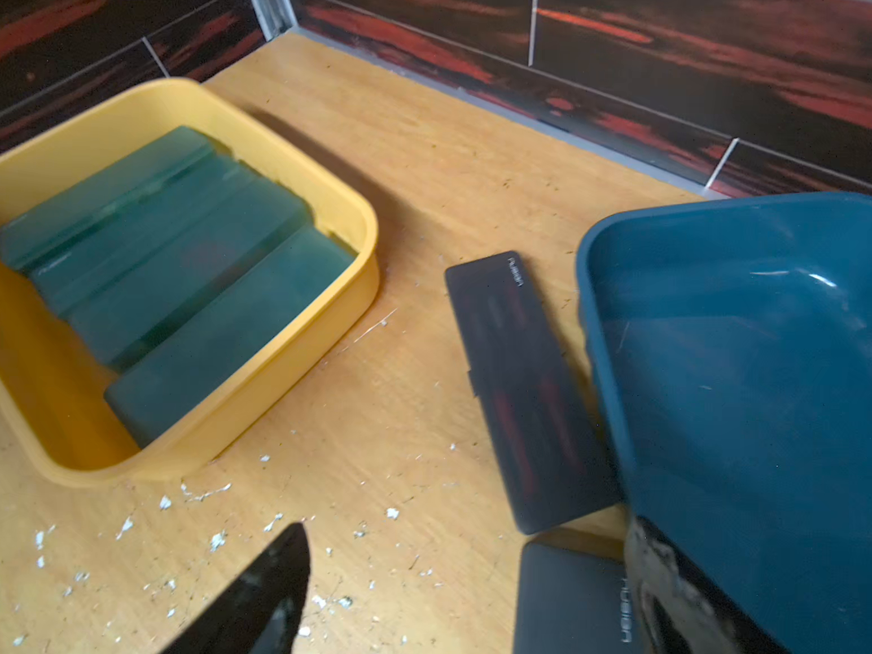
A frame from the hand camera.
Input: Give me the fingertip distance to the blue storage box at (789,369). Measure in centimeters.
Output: 31.5 centimeters, roughly.
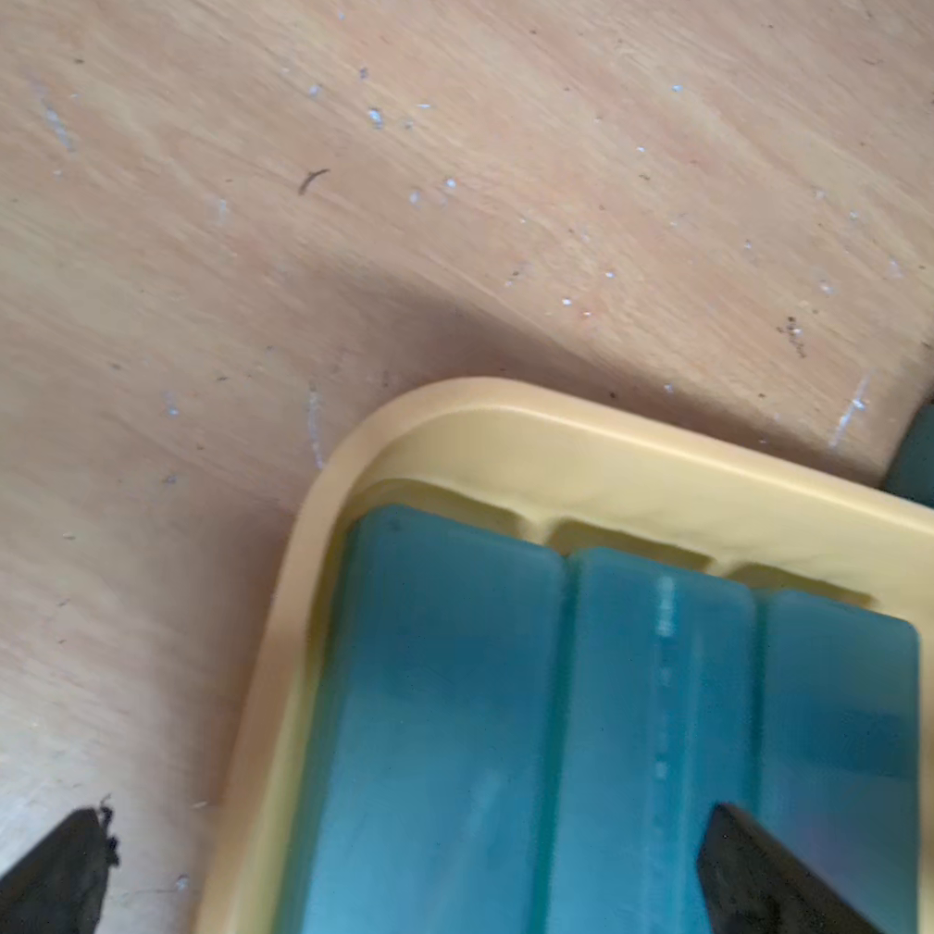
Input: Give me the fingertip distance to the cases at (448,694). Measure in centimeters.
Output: 7.4 centimeters, roughly.
